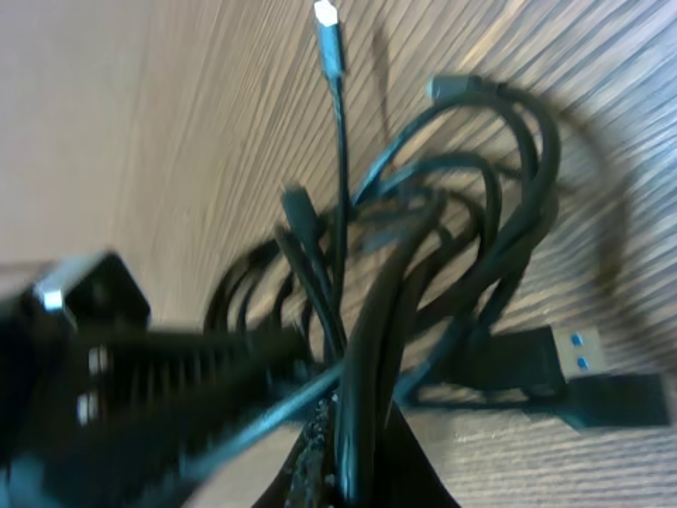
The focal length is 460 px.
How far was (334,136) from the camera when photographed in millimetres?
253

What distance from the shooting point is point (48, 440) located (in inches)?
4.86

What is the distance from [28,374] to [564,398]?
0.171 m

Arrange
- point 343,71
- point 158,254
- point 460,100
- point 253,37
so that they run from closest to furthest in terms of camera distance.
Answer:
point 460,100 < point 343,71 < point 253,37 < point 158,254

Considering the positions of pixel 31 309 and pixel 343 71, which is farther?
pixel 343 71

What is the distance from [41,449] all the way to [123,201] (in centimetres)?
75.7

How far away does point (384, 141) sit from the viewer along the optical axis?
0.219 m

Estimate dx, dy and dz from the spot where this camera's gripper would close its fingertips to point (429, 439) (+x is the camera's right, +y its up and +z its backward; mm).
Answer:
(37, -54, -121)

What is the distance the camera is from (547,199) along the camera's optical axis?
5.69 inches

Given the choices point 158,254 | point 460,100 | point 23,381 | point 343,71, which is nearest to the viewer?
point 23,381

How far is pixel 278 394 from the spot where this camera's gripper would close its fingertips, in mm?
70

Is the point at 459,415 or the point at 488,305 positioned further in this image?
the point at 459,415

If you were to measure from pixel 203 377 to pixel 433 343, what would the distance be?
9.5cm

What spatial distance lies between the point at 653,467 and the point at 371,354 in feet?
0.360

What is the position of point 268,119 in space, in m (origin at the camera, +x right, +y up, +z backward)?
(-0.047, 0.092, -0.316)

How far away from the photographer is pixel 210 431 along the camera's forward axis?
0.472 ft

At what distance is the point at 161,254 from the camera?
615 millimetres

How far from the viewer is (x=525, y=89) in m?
0.153

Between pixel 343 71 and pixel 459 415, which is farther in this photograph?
pixel 343 71

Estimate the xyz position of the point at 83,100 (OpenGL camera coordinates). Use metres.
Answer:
(-0.330, 0.200, -0.616)

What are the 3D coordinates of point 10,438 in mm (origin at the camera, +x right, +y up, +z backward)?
(-86, -49, -127)

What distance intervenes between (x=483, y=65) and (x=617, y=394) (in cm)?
12.2

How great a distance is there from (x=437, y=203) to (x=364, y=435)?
0.132 meters

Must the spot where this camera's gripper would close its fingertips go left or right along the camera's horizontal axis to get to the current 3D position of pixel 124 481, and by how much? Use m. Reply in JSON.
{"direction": "left", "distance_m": 0.066}

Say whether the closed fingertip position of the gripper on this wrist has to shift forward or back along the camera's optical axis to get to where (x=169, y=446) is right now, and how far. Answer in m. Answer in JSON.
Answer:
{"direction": "forward", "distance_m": 0.042}

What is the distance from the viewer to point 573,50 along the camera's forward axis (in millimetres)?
138

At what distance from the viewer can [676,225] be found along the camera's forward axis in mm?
120
